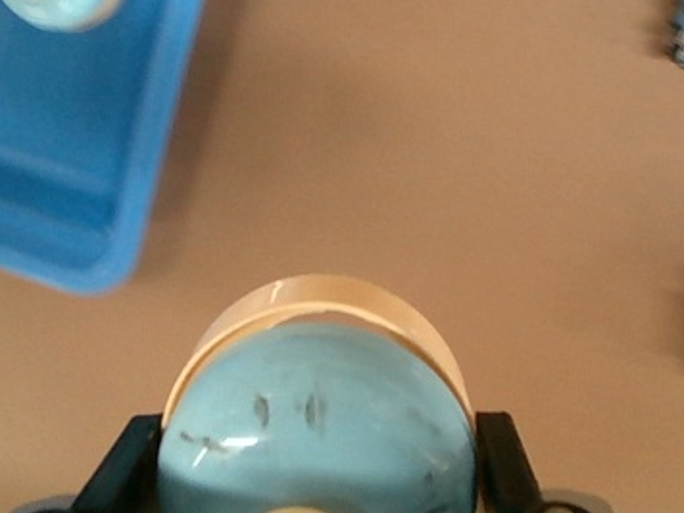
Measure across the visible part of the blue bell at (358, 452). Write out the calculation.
True size ≈ 5.5 cm
Edge pixels: (160, 452), (475, 452)
Size in pixels = 475 - 160 = 315 px
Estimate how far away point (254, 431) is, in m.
0.121
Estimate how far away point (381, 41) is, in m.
0.387
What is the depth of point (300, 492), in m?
0.118
